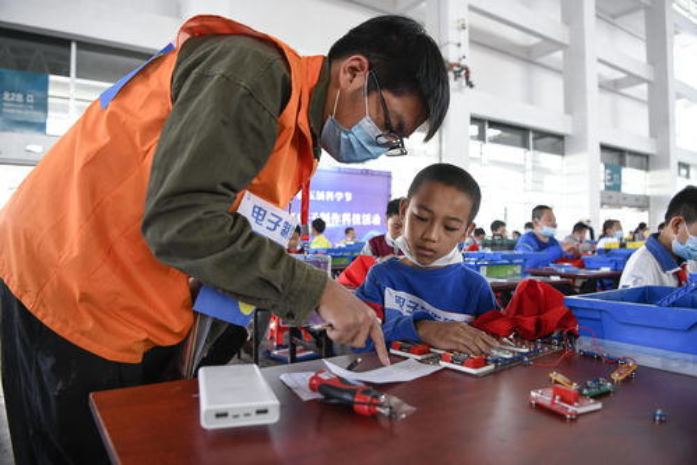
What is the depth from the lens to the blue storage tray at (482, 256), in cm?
386.1
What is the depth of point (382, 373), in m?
0.815
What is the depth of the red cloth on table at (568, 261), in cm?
515.2
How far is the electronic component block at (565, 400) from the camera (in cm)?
65.6
